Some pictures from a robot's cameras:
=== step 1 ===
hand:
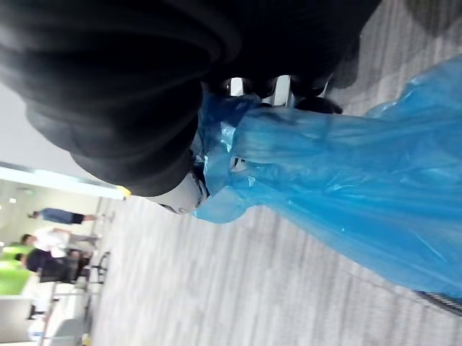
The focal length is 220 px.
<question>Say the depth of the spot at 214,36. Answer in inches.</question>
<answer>1.8 inches</answer>
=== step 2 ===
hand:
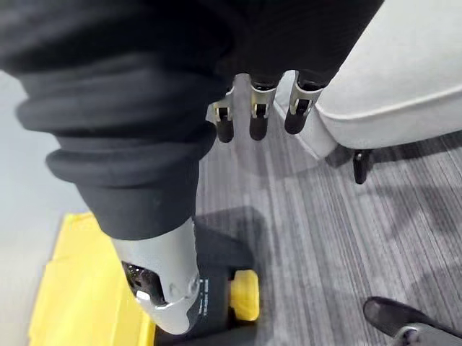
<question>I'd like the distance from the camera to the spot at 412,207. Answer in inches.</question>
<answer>20.0 inches</answer>
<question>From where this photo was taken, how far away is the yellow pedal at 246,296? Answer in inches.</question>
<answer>20.8 inches</answer>
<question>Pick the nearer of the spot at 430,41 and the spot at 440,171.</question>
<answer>the spot at 430,41</answer>
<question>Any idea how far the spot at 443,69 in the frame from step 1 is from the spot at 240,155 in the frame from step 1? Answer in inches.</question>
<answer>4.8 inches</answer>
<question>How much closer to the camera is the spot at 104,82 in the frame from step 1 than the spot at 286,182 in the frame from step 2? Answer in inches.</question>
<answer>26.9 inches</answer>
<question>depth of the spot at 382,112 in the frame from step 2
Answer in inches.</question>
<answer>11.5 inches</answer>
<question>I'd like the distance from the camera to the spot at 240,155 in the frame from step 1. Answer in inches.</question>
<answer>3.8 inches</answer>
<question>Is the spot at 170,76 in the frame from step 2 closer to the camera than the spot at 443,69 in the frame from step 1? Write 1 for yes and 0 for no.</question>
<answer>1</answer>
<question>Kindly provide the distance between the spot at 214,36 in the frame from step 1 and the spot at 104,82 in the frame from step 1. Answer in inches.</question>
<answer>0.9 inches</answer>
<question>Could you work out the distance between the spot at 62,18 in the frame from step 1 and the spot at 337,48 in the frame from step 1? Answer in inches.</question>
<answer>2.7 inches</answer>
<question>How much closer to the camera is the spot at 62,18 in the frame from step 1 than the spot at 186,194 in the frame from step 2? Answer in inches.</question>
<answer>1.5 inches</answer>
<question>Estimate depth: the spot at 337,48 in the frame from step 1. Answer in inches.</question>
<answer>2.6 inches</answer>
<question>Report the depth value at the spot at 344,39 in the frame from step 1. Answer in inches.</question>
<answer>2.4 inches</answer>
